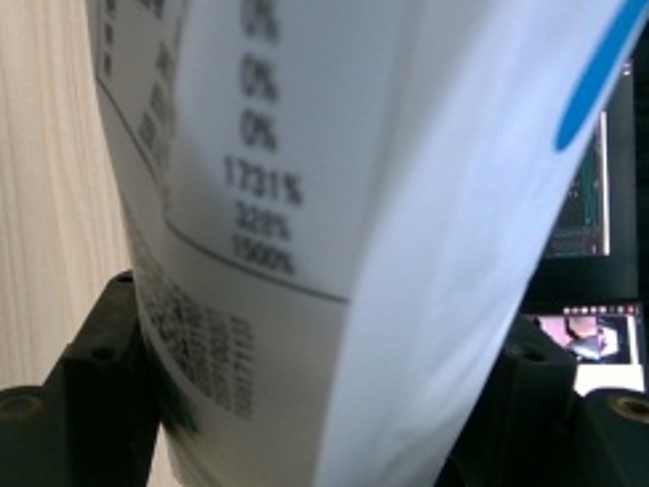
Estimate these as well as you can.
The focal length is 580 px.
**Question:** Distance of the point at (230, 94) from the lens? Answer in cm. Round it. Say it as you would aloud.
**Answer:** Four centimetres.

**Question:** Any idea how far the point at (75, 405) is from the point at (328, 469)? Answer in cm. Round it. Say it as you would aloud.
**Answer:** Three centimetres.

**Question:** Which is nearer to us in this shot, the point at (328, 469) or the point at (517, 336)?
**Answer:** The point at (328, 469).

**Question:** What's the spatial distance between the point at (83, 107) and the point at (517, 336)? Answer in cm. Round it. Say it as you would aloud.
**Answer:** Twenty-one centimetres.

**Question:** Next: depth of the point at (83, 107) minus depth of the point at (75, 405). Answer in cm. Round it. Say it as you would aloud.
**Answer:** Sixteen centimetres.

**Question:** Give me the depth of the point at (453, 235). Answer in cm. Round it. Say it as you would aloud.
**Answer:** Five centimetres.

